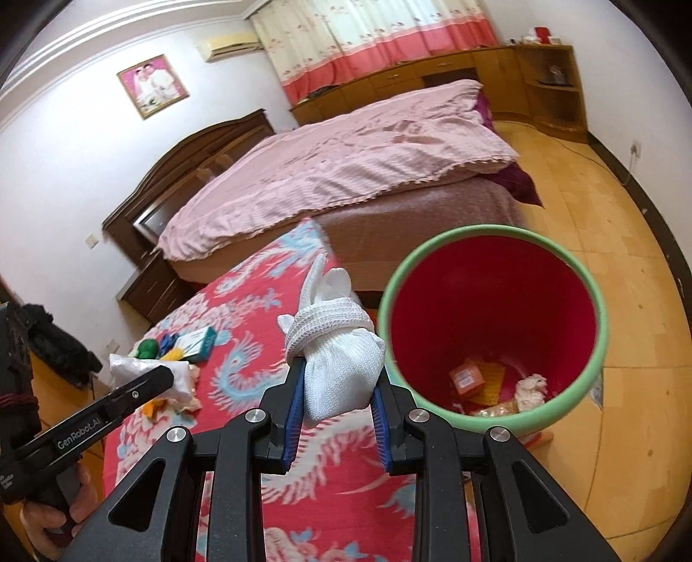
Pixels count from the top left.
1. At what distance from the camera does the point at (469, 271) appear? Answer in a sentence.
The point at (469, 271) sits about 0.321 m away.
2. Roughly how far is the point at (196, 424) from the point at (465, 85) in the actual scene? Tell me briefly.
Best guess: 1.960 m.
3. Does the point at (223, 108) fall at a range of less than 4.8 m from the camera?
Yes.
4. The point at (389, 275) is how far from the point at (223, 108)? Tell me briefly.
Close to 2.643 m.
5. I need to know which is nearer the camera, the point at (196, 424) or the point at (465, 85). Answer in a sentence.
The point at (196, 424) is closest.
